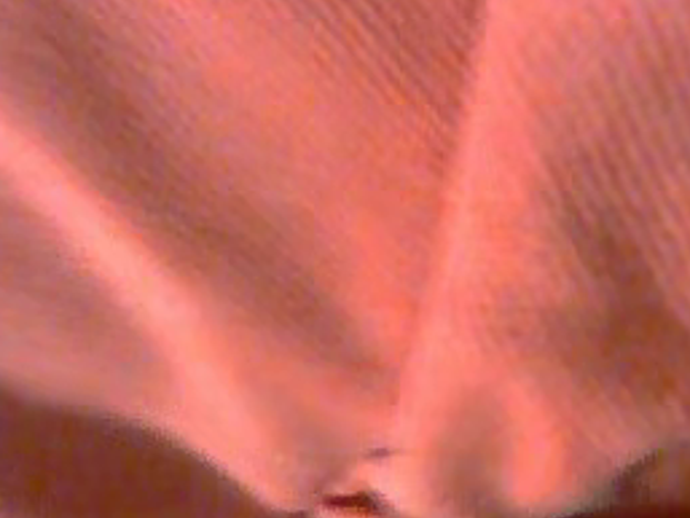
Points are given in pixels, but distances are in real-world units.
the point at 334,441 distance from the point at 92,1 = 4.1 cm
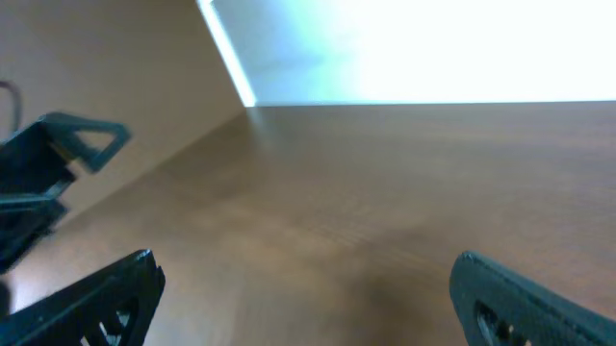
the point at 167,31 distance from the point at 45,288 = 74.5 cm
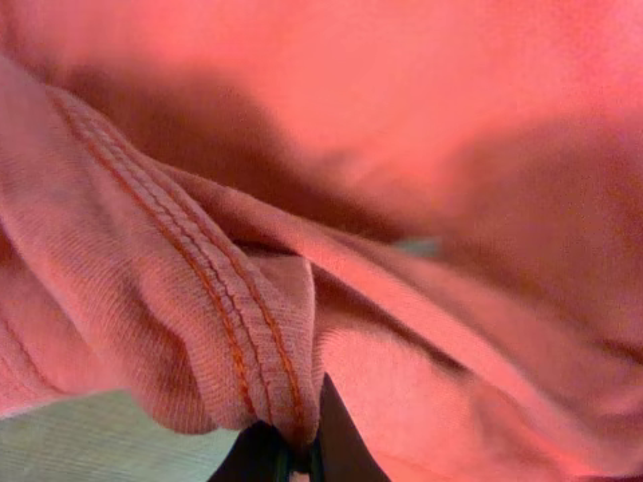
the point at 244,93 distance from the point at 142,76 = 3.3 cm
